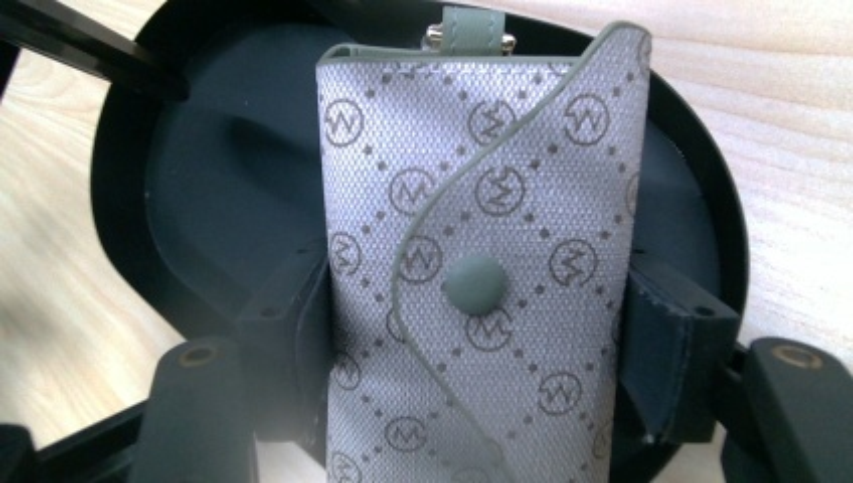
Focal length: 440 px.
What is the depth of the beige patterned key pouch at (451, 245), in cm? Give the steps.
True span ≈ 5.3 cm
Endpoints: (328, 245), (628, 245)
Span in pixels = 628 − 328 = 300 px
Depth = focal length × true span ÷ span in pixels = 440 × 5.3 ÷ 300 = 7.8 cm
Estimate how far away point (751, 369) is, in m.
0.062
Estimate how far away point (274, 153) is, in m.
0.207
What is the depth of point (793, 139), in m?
0.120
